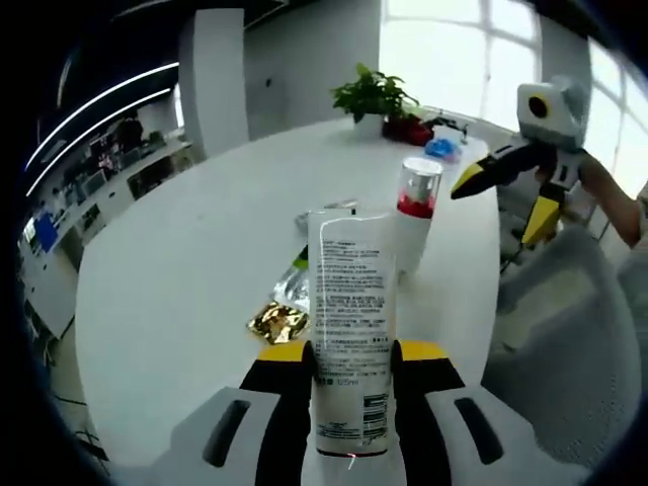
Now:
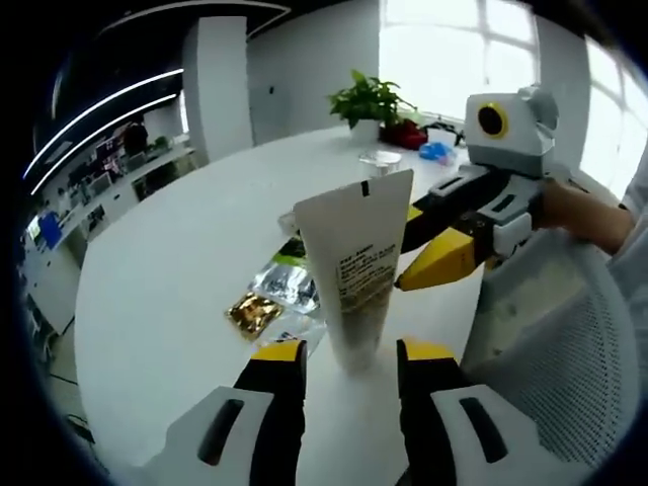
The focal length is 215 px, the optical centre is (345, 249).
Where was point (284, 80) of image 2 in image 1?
[281, 73]
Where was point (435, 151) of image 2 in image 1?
[442, 148]
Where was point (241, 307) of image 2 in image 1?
[265, 318]
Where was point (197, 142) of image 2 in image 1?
[194, 136]
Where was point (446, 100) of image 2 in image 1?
[446, 95]
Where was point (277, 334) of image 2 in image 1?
hidden
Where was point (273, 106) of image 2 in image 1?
[270, 99]
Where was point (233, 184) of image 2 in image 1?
[237, 181]
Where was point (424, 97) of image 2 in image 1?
[425, 91]
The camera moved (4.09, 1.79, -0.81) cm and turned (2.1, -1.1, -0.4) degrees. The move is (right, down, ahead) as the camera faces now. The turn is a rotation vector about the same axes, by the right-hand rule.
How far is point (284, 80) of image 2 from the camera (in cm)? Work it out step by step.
Same point in image 1: (281, 73)
Lens distortion: too large to triangulate
Depth ≈ 218.0 cm
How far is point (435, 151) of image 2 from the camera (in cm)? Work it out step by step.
Same point in image 1: (442, 148)
Lens distortion: too large to triangulate
Depth ≈ 72.1 cm
